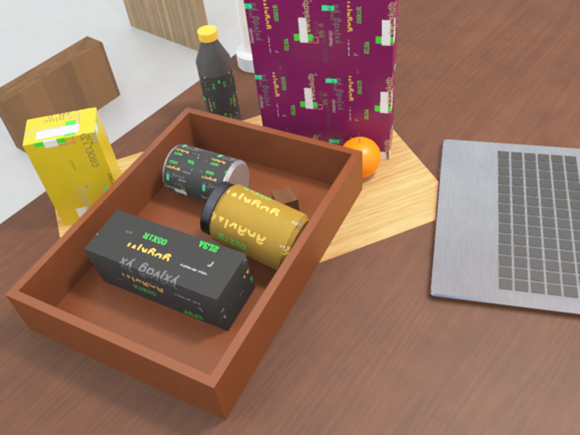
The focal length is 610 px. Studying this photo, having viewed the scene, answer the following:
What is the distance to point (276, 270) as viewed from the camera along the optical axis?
2.606 feet

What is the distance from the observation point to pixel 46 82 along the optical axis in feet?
7.929

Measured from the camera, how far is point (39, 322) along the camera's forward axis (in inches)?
29.66

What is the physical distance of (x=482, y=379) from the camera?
2.269 ft

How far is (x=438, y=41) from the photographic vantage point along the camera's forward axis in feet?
3.871

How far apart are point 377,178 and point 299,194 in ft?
0.402

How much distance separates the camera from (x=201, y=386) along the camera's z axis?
2.107 ft

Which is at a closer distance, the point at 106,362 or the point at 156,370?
the point at 156,370

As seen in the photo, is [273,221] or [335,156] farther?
[335,156]

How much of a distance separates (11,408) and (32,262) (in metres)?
0.229

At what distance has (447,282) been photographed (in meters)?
0.773

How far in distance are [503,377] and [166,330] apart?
406mm

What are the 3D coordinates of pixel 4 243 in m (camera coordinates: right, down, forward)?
(-0.423, 0.039, 0.907)

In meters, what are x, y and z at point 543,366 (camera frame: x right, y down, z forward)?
(0.288, 0.169, 0.696)

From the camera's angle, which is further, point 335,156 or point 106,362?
point 335,156

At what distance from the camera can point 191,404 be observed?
0.699 m

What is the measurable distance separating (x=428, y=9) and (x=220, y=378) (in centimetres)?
93.8
